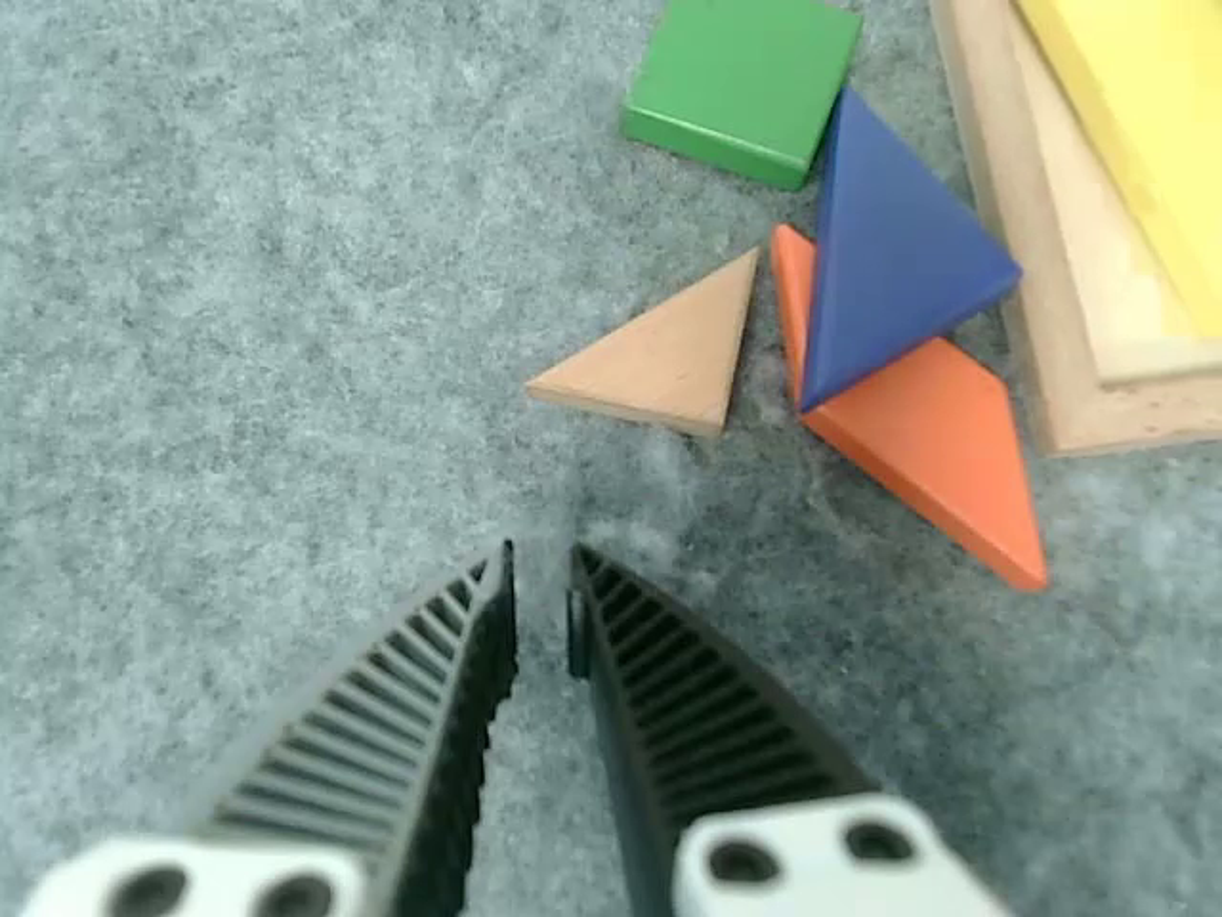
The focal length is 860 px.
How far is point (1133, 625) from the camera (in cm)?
14.4
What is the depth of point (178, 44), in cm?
18.0
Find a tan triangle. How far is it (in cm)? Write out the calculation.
Pixel: (657, 360)
Edges: (639, 314), (710, 434)
Size in pixels = √((710 − 639)² + (434 − 314)²) = 139 px
Real size ≈ 2.4 cm
Depth = focal length × real size ÷ size in pixels = 860 × 2.4 ÷ 139 = 14.8 cm
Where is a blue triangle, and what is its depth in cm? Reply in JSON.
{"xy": [894, 237], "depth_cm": 14.7}
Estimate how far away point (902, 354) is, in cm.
14.1
